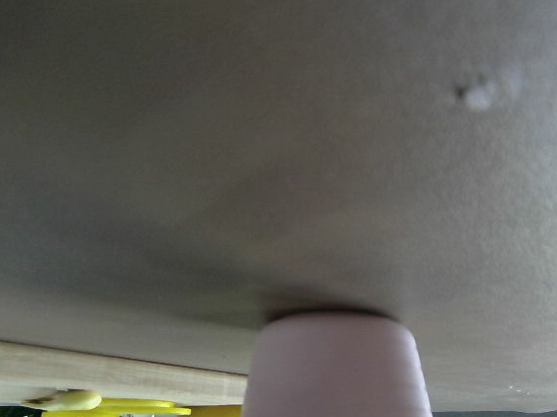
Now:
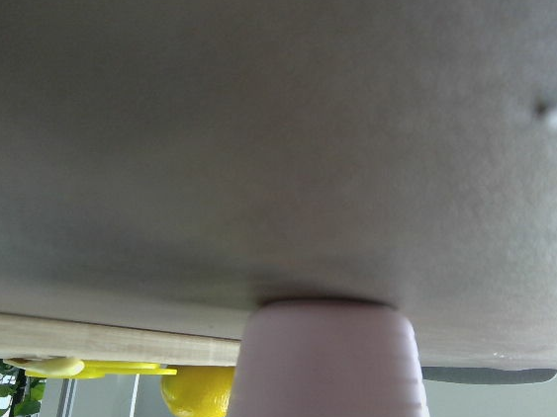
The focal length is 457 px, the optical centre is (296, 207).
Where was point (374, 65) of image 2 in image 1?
[331, 61]
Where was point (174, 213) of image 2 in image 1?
[190, 208]
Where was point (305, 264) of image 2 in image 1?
[305, 264]
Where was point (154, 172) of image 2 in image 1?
[175, 164]
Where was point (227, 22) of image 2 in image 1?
[227, 32]
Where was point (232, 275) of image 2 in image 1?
[241, 281]
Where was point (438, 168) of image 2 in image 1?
[398, 151]
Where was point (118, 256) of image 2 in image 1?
[140, 261]
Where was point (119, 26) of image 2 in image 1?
[154, 39]
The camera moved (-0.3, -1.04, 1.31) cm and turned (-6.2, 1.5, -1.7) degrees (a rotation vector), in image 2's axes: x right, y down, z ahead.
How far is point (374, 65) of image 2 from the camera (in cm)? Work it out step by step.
Same point in image 1: (331, 61)
Lens distortion: small
With the camera's turn undone = (331, 61) rotated by (6.2, -1.5, 1.7) degrees = (325, 6)
Disparity in y = 6 - 65 = -59 px
Pixels from centre = 6 - 207 = -201 px
Depth = (focal length * move down - pixels from centre * move ahead) / disparity = (457 * (-1.04) - (-201) * 1.31) / (-59) = (-475.28 - (-263.31)) / (-59) = -211.97 / (-59) = 3.6 cm
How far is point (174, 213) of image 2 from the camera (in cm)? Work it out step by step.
Same point in image 1: (190, 208)
Lens distortion: small
With the camera's turn undone = (190, 208) rotated by (6.2, -1.5, 1.7) degrees = (177, 155)
Disparity in y = 155 - 213 = -58 px
Pixels from centre = 155 - 207 = -52 px
Depth = (focal length * move down - pixels from centre * move ahead) / disparity = (457 * (-1.04) - (-52) * 1.31) / (-58) = (-475.28 - (-68.12)) / (-58) = -407.16 / (-58) = 7.0 cm
